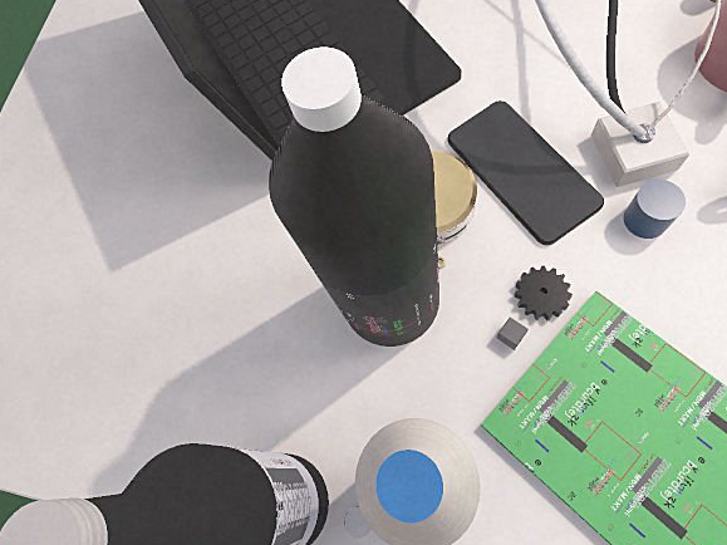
(1) I'm trying to tell which is farther from the camera, the laptop @ (x=279, y=23) or the coin @ (x=355, y=524).
A. the laptop
B. the coin
Solution: A
(2) Looking at this photo, what's the depth of pixel (x=206, y=148)?
A. 262.7 centimetres
B. 59.3 centimetres
C. 553.2 centimetres
D. 124.8 centimetres
Solution: B
(3) quick q: pixel (x=546, y=225) under 80 centimetres from the cam?
A. Yes
B. No
Solution: A
(4) Looking at this photo, what's the depth of pixel (x=217, y=382)?
A. 50.8 centimetres
B. 32.7 centimetres
Solution: A
(5) Estimate how far from the lens pixel (x=404, y=38) is.
A. 103.1 centimetres
B. 59.0 centimetres
C. 33.7 centimetres
Solution: B
